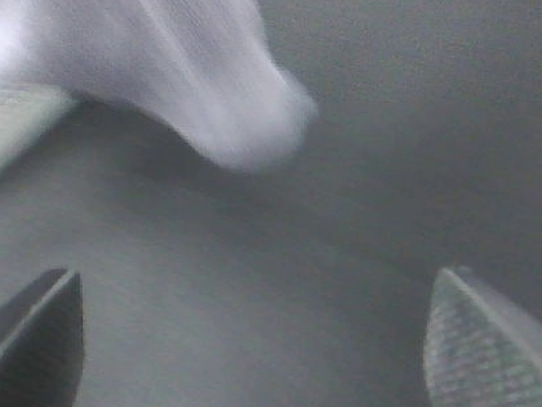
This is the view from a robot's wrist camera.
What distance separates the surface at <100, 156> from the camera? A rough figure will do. 0.56 m
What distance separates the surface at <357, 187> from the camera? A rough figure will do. 0.50 m
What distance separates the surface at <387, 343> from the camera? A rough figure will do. 0.41 m
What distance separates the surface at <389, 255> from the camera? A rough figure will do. 0.45 m
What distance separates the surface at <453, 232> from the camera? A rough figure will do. 0.46 m
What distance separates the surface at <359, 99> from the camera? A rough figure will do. 0.56 m
